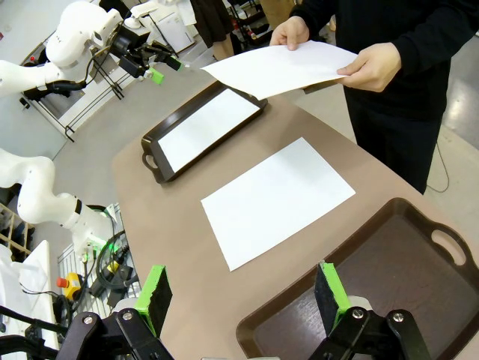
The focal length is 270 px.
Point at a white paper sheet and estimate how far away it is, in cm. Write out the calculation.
Pixel: (272, 202)
Edges: (216, 236), (329, 165)
Apparent size = √((329 - 216)² + (236 - 165)²) = 133 px
Physical size ≈ 29.3 cm
Depth = focal length · physical size / apparent size = 270 · 29.3 / 133 = 59.5 cm
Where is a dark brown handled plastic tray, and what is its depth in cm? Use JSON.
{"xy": [390, 264], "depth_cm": 40.4}
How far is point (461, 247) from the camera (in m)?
0.345
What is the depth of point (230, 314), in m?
0.476
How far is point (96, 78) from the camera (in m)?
3.812
